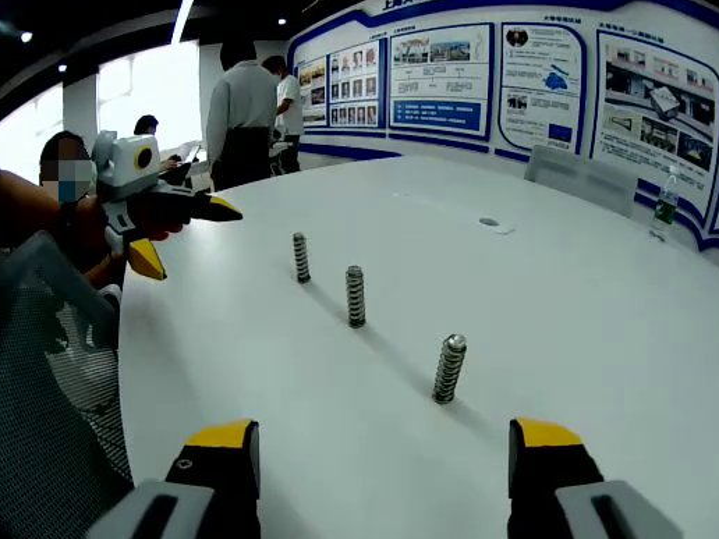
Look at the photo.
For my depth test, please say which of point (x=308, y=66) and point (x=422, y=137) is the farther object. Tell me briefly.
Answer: The more distant is point (x=308, y=66).
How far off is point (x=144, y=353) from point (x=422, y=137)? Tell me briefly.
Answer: Estimated: 2.746 m.
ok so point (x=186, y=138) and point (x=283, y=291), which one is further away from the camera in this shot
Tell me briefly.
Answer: My answer is point (x=186, y=138).
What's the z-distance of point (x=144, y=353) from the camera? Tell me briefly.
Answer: The depth is 0.232 m.
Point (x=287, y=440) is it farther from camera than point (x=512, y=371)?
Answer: no
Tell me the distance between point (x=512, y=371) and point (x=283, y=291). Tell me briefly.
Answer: Just about 0.247 m.
